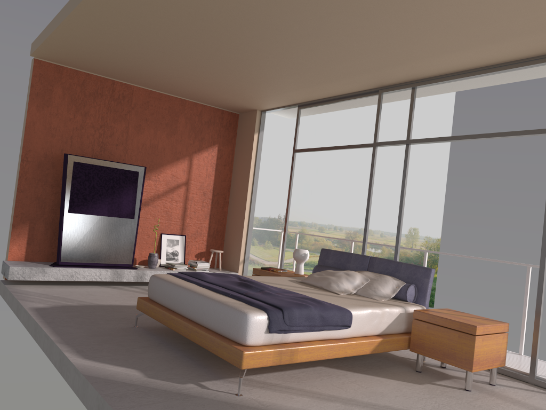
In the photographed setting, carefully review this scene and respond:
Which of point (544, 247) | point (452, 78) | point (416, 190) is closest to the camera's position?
point (544, 247)

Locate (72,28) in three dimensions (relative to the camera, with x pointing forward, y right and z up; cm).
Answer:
(538, -228, 201)

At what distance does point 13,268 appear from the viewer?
20.1ft

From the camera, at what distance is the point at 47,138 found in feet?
22.5

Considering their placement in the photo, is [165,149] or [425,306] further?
[165,149]

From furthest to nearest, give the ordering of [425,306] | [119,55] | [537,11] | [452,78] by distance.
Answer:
[119,55] > [452,78] > [425,306] > [537,11]

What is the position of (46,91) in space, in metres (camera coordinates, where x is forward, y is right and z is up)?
(6.81, -3.26, 1.64)

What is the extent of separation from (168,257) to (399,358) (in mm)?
4454

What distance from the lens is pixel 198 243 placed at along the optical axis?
841 centimetres

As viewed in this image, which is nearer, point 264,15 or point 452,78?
point 264,15

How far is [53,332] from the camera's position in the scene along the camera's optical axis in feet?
14.2

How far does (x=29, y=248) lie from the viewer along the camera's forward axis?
6754 mm

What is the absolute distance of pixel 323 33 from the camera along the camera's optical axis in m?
4.74

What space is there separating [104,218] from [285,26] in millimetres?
3973

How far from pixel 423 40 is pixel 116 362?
4.02 m

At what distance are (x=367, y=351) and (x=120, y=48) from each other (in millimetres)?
4587

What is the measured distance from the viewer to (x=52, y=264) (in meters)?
6.64

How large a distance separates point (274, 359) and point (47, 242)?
478cm

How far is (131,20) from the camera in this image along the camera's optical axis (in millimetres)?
4957

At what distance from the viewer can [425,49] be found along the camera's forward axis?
4.85 metres

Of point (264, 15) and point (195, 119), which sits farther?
point (195, 119)

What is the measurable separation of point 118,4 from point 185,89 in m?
2.96

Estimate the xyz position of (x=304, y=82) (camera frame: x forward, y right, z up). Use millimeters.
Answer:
(6434, 424, 1665)
